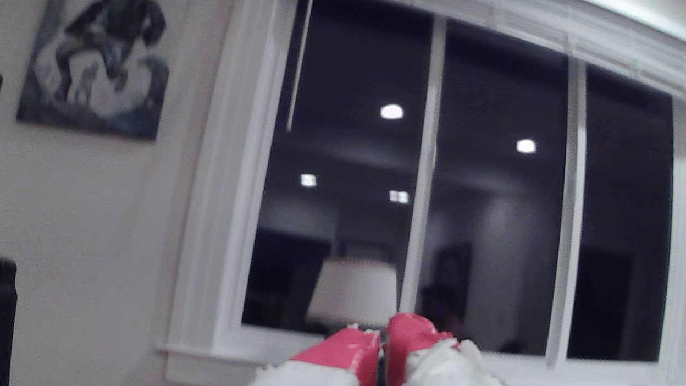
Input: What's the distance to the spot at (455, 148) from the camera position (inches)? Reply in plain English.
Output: The spot at (455, 148) is at a depth of 79.7 inches.
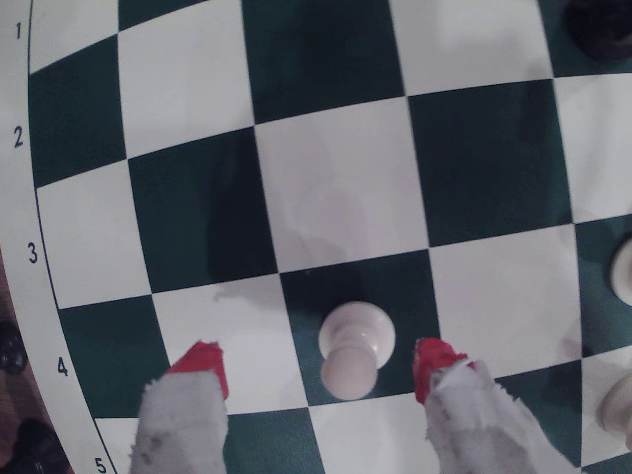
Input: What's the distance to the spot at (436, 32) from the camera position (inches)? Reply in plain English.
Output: The spot at (436, 32) is at a depth of 4.8 inches.
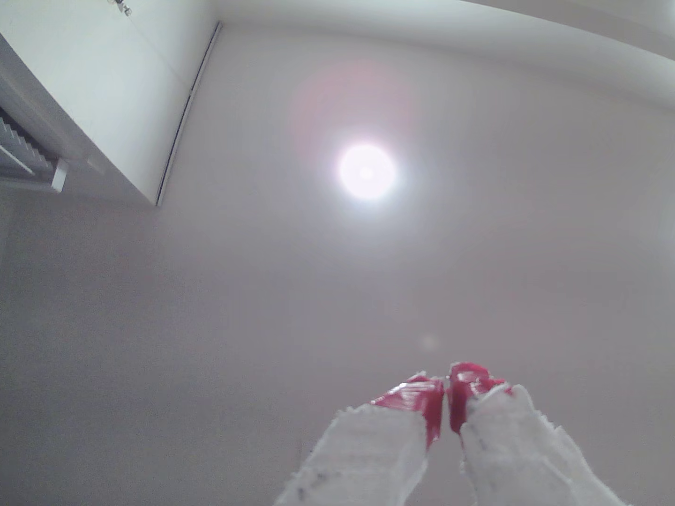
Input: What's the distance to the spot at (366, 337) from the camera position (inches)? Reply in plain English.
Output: The spot at (366, 337) is at a depth of 46.9 inches.
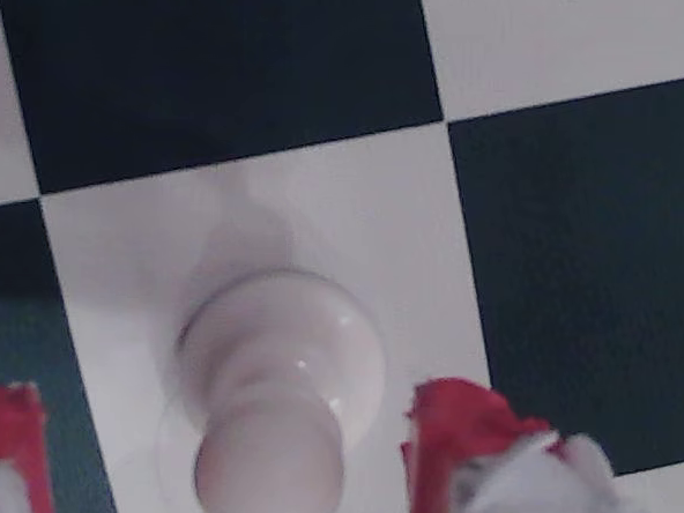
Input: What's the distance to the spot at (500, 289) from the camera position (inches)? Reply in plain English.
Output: The spot at (500, 289) is at a depth of 5.1 inches.
